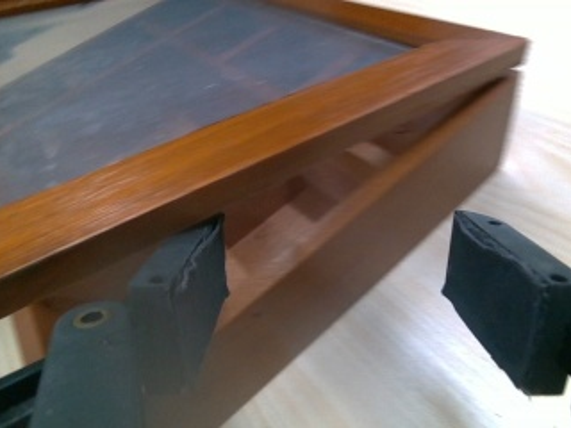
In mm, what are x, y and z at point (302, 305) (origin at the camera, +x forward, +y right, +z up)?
(137, 6, -33)

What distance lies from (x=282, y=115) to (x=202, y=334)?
0.199 feet

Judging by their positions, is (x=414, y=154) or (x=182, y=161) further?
(x=414, y=154)

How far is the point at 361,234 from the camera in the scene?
139 mm

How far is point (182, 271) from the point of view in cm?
7.2

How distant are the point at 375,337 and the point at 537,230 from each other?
0.274 feet

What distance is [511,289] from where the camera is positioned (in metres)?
0.07

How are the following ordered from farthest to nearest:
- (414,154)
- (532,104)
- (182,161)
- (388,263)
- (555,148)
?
(532,104), (555,148), (388,263), (414,154), (182,161)

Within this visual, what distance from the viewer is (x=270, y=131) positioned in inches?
3.89

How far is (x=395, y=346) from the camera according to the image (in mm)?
147

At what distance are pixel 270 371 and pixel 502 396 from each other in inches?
3.21

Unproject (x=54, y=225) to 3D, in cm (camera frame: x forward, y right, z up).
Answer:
(8.0, -4.7, -0.2)

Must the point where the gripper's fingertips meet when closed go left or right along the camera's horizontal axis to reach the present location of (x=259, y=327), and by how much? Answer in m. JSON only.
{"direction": "left", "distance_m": 0.021}

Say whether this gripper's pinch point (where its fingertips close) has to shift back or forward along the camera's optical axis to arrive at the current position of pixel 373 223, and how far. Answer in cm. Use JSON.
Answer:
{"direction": "forward", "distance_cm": 2.8}

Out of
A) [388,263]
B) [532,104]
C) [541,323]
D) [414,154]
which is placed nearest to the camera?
[541,323]

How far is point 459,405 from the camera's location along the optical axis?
13.0cm

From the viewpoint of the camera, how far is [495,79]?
0.495ft

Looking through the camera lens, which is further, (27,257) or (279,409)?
(279,409)

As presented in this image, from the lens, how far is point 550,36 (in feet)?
0.77

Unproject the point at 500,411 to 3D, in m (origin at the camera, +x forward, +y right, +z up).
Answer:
(0.125, 0.072, -0.066)

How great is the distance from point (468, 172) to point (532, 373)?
11.5cm

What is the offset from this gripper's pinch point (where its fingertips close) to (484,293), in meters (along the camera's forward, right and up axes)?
(-0.032, 0.028, -0.010)

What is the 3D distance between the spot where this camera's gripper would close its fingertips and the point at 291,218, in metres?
0.08

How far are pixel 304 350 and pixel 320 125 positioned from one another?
0.316 feet

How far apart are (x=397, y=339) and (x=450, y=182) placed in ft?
0.23

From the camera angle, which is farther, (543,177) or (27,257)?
(543,177)

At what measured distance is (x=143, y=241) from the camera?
8.3cm
